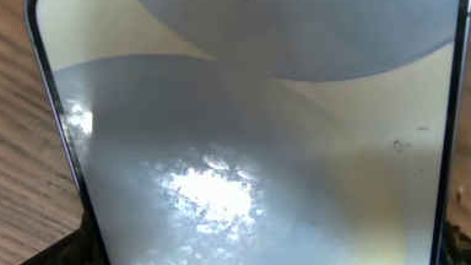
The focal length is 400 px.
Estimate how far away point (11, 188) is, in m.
0.09
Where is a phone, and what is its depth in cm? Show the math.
Pixel: (253, 69)
Edges: (62, 137), (454, 130)
Apparent size = √((454 - 62)² + (137 - 130)²) = 392 px
True size ≈ 7.7 cm
Depth = focal length · true size / apparent size = 400 · 7.7 / 392 = 7.9 cm
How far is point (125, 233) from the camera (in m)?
0.09
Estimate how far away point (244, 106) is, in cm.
7.5
